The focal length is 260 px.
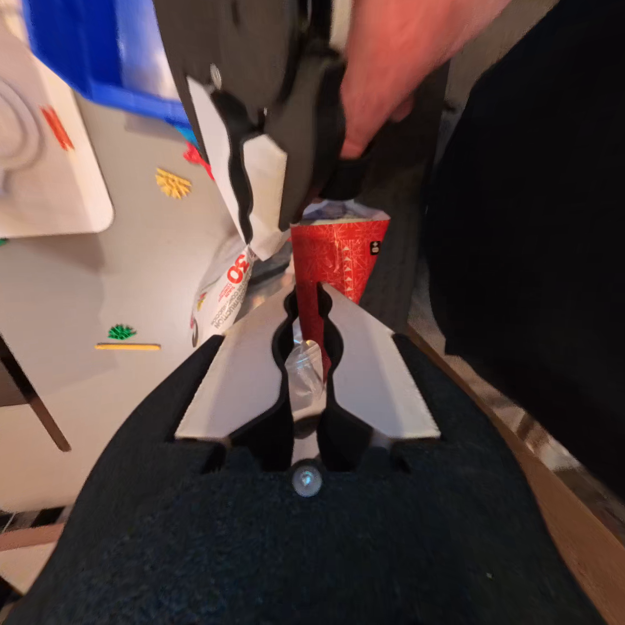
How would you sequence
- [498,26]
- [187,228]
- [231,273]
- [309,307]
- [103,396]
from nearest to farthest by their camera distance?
[309,307] < [231,273] < [187,228] < [103,396] < [498,26]

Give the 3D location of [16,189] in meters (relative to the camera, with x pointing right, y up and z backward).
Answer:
(-0.334, 0.138, -0.296)

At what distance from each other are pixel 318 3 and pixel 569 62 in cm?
20.6

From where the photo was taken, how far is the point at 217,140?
0.123 m

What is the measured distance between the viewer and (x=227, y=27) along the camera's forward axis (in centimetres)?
7.6

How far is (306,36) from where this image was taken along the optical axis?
6.9 cm

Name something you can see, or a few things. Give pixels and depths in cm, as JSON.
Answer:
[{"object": "bag", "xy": [338, 257], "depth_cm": 13.9}]

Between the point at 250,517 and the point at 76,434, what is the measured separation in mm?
602

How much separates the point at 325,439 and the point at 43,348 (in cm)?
46.2

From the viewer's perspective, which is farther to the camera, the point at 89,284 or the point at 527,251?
the point at 89,284

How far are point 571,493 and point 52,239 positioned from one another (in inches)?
34.83

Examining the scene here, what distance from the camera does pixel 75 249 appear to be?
333 millimetres

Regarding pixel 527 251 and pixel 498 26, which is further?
pixel 498 26

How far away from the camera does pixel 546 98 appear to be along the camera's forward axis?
0.179 metres

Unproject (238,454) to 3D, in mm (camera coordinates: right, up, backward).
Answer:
(-17, -32, -58)

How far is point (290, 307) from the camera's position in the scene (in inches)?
4.62

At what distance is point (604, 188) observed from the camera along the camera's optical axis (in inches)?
5.94

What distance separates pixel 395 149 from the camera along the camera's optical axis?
31.9 cm
